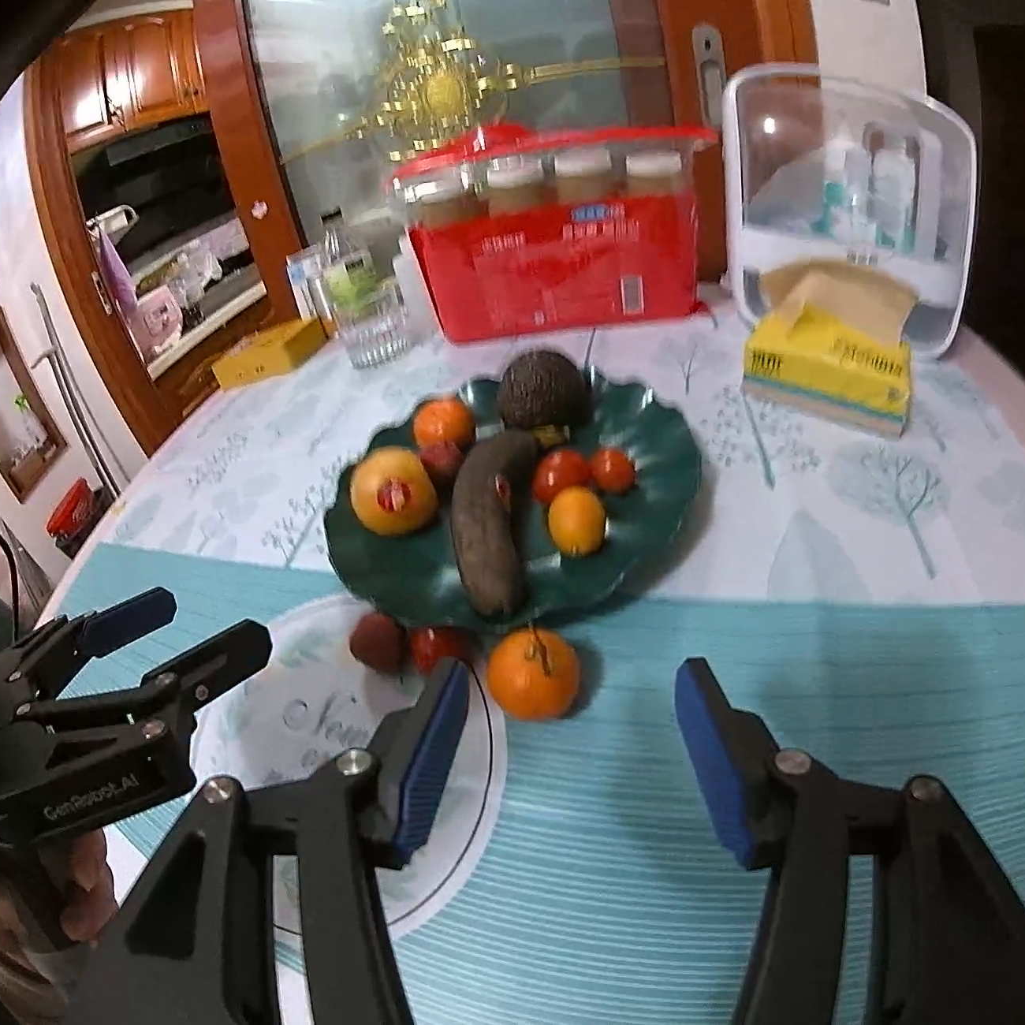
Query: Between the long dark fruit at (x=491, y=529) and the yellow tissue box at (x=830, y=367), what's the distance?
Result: They're about 26.7 cm apart.
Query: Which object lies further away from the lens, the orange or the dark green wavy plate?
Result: The dark green wavy plate is further away.
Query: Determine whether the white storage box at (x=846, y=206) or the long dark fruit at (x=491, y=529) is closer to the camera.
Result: The nearer one is the long dark fruit.
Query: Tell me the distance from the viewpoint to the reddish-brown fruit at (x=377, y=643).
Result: The camera is 21.7 cm from the reddish-brown fruit at (x=377, y=643).
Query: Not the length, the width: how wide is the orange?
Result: 4.0 cm, roughly.
